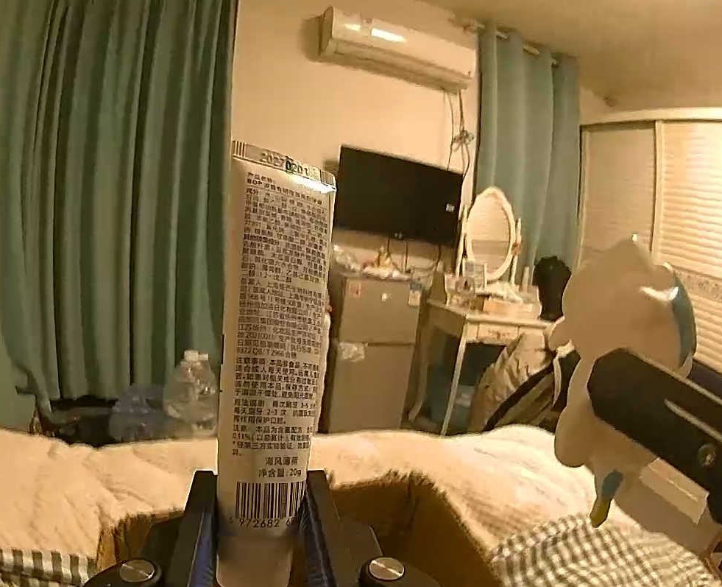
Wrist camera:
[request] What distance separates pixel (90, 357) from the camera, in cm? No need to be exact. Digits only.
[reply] 198
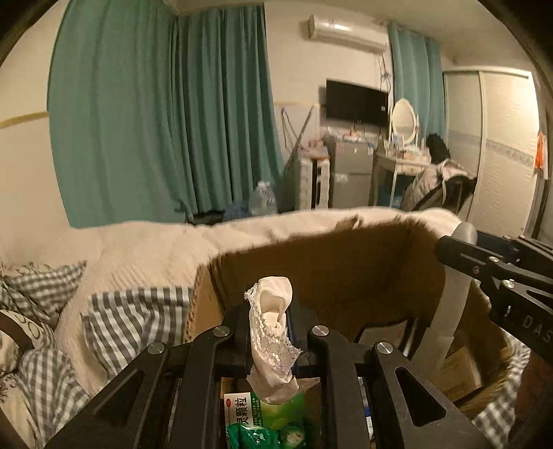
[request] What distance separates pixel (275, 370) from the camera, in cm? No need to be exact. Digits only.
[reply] 7
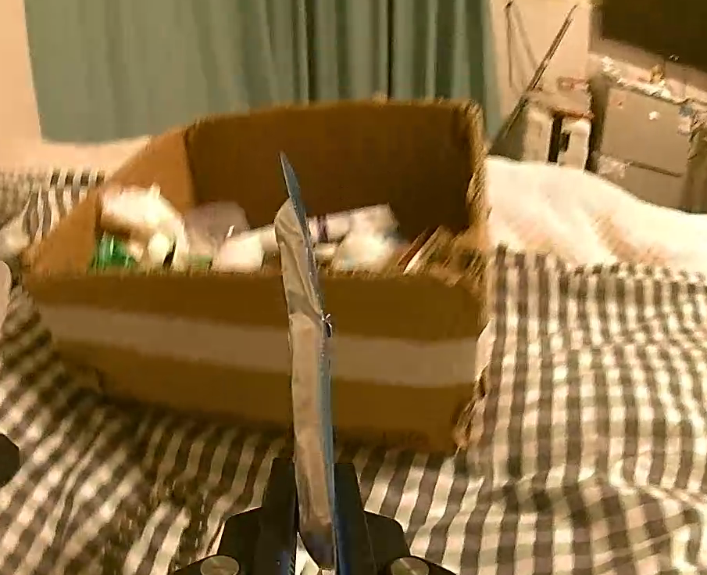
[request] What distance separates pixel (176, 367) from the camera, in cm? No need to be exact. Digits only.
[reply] 26
